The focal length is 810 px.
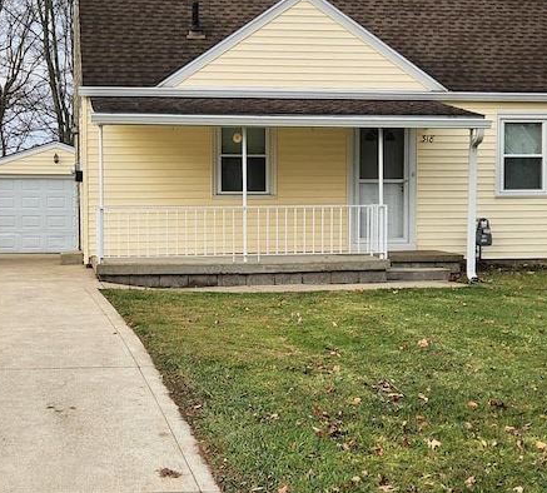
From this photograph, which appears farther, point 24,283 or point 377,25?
point 377,25

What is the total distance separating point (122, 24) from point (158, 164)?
2.76 meters

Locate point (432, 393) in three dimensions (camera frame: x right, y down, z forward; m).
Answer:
(1.13, 1.05, 5.85)

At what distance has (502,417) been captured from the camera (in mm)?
5349

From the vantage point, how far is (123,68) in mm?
13385

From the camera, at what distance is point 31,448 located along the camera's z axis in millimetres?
4613

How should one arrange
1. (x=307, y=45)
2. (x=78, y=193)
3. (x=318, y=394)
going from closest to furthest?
(x=318, y=394), (x=307, y=45), (x=78, y=193)

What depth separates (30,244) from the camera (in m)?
20.8

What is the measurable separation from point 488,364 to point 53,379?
11.6 ft

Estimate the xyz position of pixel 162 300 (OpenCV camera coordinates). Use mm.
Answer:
(-1419, 694, 10238)

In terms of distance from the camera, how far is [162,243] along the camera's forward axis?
13.4 metres

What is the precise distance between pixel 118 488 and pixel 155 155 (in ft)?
31.8

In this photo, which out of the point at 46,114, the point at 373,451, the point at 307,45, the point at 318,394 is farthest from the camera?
the point at 46,114

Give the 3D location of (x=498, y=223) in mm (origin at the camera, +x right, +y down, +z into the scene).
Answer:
(4039, -419, 14802)

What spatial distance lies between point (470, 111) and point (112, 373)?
8949mm

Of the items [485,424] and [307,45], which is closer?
[485,424]

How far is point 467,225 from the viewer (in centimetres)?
1415

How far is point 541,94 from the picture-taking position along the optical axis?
14.6m

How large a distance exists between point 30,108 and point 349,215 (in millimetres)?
20277

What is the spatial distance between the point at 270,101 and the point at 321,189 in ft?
5.71

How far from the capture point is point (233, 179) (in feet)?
45.0

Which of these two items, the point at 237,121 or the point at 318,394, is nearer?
the point at 318,394

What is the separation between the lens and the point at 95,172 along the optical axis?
13456 millimetres
